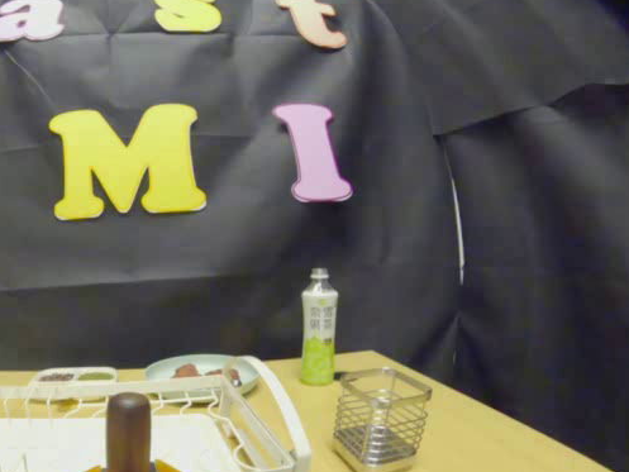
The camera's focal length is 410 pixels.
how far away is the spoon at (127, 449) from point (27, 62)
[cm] about 110.3 centimeters
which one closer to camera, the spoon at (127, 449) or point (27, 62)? the spoon at (127, 449)
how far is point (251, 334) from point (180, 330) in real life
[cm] about 16.4 centimeters
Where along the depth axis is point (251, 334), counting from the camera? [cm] about 89.7 centimeters
